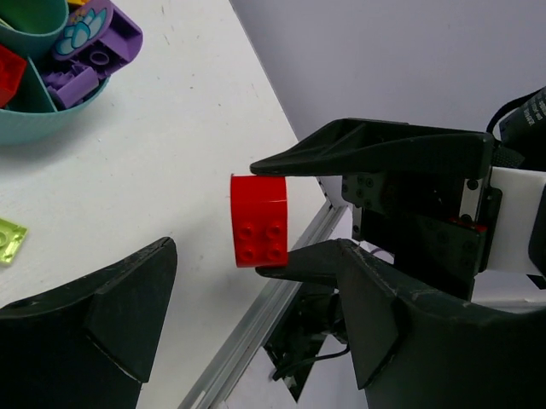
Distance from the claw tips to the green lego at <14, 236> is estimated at 228 millimetres.
